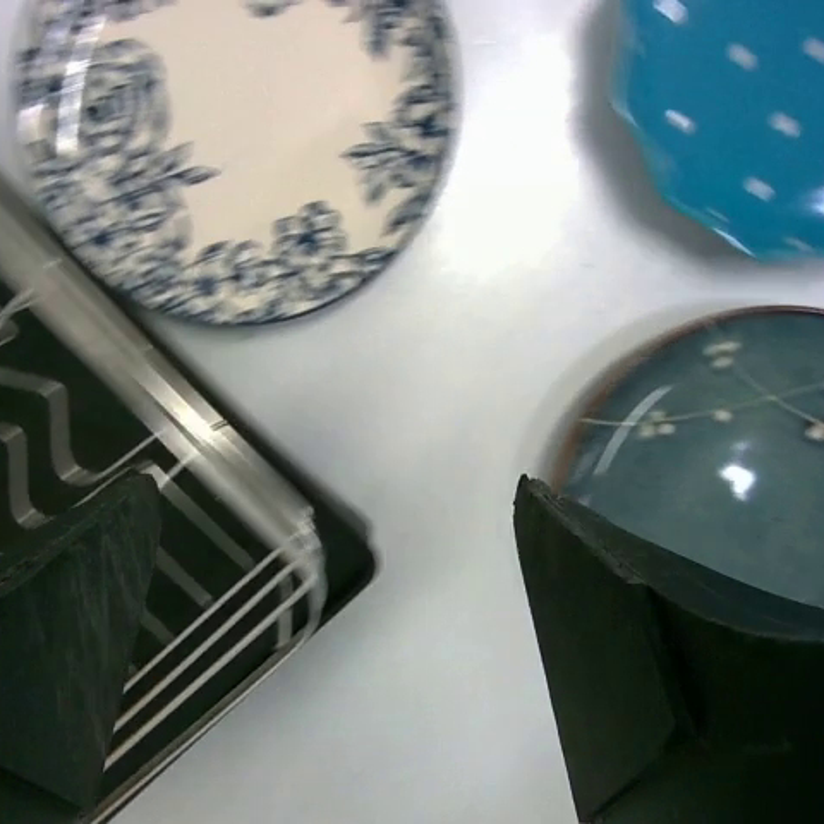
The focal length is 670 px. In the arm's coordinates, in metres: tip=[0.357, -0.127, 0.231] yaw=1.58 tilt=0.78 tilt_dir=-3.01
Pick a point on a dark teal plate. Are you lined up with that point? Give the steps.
Dark teal plate: pixel (737, 447)
Where the gripper would land if lowered vertically: (397, 408)
Error right in the image ≈ 0.178 m
Error up in the image ≈ -0.020 m
Image right, in the arm's axes = (cos(yaw), sin(yaw)) = (cos(1.58), sin(1.58)) = (-0.009, 1.000)
Image up, in the arm's axes = (-sin(yaw), cos(yaw)) = (-1.000, -0.009)
Move = error right · image right + error up · image up = 0.178 · (-0.009, 1.000) + (-0.020) · (-1.000, -0.009) = (0.018, 0.178) m
Goal = tip + move = (0.357, -0.127) + (0.018, 0.178) = (0.375, 0.051) m
Length of the move = √(0.018² + 0.178²) = 0.179 m
Lined up (within 0.02 m)? 0.179 ≥ 0.02, so no
